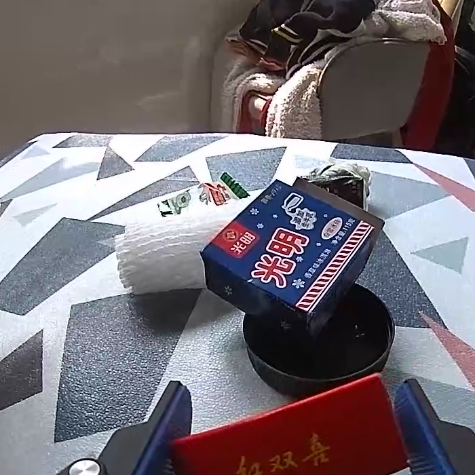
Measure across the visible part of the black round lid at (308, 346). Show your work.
True size ≈ 9.4 cm
Edge pixels: (250, 363), (394, 322)
Size in the image = √((394 − 250)² + (363 − 322)²) = 150 px
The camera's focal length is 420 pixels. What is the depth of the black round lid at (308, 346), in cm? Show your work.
Depth = focal length × true size ÷ size in the image = 420 × 9.4 ÷ 150 = 26.3 cm
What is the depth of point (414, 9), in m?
0.773
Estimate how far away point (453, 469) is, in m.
0.078
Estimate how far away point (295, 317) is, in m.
0.233
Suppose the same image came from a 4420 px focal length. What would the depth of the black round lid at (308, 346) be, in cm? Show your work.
Depth = focal length × true size ÷ size in the image = 4420 × 9.4 ÷ 150 = 277.0 cm
